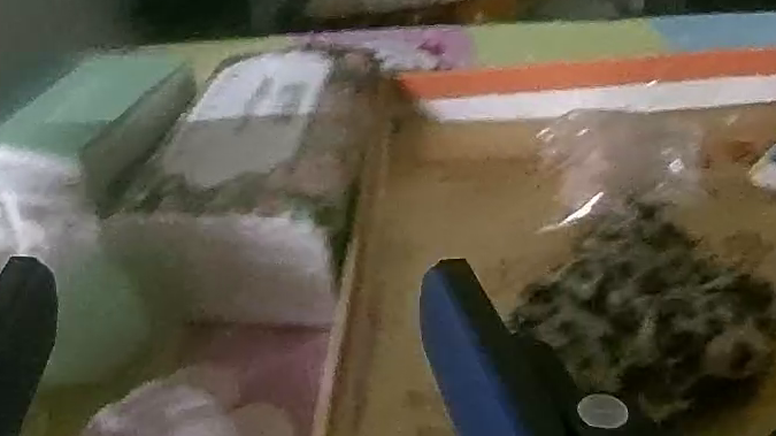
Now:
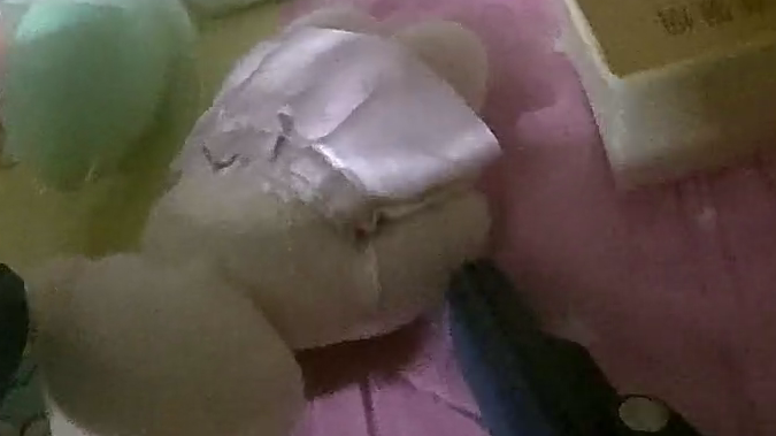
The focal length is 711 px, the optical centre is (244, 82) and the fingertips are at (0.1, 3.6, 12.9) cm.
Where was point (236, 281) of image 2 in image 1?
out of view
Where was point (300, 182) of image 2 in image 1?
out of view
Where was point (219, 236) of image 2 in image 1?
out of view
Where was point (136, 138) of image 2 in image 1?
[83, 384]
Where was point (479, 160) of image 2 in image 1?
out of view
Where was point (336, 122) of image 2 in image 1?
out of view
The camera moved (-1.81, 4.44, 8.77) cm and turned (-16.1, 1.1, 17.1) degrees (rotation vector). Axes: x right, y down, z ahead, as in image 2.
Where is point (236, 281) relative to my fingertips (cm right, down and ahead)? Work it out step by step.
Same point in image 1: out of view, so can't triangulate
Depth: about 10.8 cm
Right of the camera = (x - centre x) * depth / focal length = (236 - 244) * 10.8 / 711 = -0.1 cm
Down from the camera = (y - centre y) * depth / focal length = (281 - 82) * 10.8 / 711 = 3.0 cm
From the fingertips = (right, down, depth) - fingertips = (-0.1, 3.0, 10.8) - (0.1, 3.6, 12.9) = (-0.2, -0.6, -2.1) cm
Between the fingers? maybe
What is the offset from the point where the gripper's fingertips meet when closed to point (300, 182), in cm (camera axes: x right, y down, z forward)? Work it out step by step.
Same point in image 1: out of view, so can't triangulate
Depth: about 11.3 cm
Right of the camera = (x - centre x) * depth / focal length = (300 - 244) * 11.3 / 711 = 0.9 cm
Down from the camera = (y - centre y) * depth / focal length = (182 - 82) * 11.3 / 711 = 1.6 cm
From the fingertips = (right, down, depth) - fingertips = (0.9, 1.6, 11.3) - (0.1, 3.6, 12.9) = (0.8, -2.0, -1.6) cm
Between the fingers? no
